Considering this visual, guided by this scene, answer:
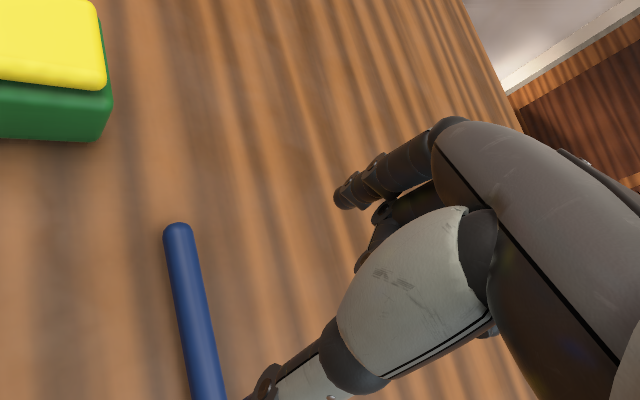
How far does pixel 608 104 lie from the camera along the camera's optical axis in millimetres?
2148

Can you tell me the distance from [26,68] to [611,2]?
2772 millimetres

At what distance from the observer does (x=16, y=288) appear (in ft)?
0.596

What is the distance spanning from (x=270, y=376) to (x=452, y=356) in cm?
26.6

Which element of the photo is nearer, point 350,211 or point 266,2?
point 350,211

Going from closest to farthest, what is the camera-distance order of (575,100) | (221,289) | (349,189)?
(349,189) → (221,289) → (575,100)

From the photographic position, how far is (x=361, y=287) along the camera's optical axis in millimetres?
86

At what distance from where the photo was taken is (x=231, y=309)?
23.7 centimetres

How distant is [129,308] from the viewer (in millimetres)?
206

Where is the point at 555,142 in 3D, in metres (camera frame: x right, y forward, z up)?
(1.330, 2.345, 0.325)

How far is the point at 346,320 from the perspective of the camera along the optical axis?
3.48 inches

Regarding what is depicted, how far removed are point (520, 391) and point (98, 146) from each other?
389 millimetres

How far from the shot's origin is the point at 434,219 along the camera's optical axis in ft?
0.261

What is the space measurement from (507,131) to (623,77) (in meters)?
2.567

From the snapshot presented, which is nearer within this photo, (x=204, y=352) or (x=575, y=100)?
(x=204, y=352)

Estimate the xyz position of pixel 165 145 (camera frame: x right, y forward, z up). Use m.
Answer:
(-0.094, 0.253, 0.033)

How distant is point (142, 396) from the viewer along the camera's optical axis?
0.637 ft

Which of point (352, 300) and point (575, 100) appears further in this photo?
point (575, 100)

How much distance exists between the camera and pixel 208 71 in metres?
0.298

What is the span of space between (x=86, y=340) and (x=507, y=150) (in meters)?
0.194

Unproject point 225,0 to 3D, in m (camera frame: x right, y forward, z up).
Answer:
(-0.077, 0.339, 0.163)

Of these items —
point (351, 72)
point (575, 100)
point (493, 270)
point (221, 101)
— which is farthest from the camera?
point (575, 100)

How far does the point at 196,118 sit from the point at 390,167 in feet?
0.586
